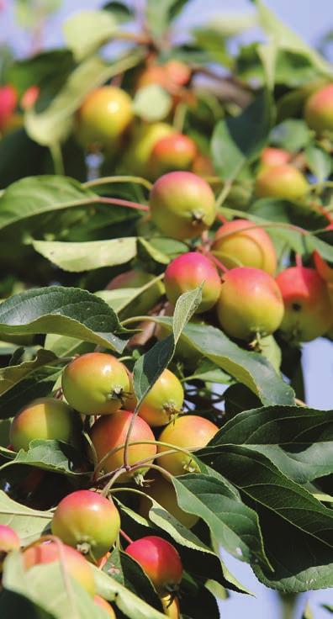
Q: What width must the gripper clear to close on the crab apple at pixel (249, 304)?
A: 0.029 metres
Q: Which one is closer to the lens, the green leaf at pixel (236, 362) or the reddish stem at pixel (123, 203), in this image?
A: the green leaf
